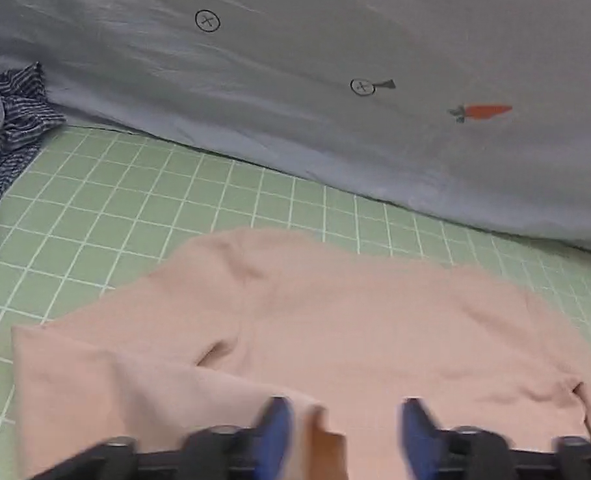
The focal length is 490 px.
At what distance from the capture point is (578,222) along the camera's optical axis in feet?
1.97

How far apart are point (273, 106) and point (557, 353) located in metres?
0.43

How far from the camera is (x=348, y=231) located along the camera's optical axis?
21.41 inches

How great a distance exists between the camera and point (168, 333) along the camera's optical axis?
0.38 m

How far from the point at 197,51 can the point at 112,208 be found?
206 millimetres

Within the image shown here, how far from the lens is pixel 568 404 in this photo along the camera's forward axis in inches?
15.63

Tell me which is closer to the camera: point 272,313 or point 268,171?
point 272,313

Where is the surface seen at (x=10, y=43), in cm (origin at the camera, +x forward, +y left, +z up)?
(53.7, 39.0, 27.4)

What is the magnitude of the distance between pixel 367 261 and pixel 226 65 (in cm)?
27.9

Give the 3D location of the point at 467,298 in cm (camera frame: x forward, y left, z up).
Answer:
(49.6, -18.5, -6.2)

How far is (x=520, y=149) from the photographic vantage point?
0.56 m

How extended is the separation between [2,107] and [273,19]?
33.4cm

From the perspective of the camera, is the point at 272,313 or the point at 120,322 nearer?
the point at 120,322

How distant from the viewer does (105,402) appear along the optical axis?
27.5 centimetres

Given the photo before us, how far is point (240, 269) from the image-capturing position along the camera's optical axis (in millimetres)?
450

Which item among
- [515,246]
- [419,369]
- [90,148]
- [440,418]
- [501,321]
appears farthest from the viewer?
[515,246]

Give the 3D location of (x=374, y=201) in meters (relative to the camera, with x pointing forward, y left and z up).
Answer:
(0.608, -0.100, 0.050)

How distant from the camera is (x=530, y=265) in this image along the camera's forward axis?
0.59m

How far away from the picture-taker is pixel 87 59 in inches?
21.41

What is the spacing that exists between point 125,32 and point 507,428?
1.912 ft

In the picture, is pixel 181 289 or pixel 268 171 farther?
pixel 268 171

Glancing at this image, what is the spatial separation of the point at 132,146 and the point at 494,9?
442 millimetres

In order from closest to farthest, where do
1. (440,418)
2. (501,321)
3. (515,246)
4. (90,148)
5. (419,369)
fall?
(440,418), (419,369), (501,321), (90,148), (515,246)
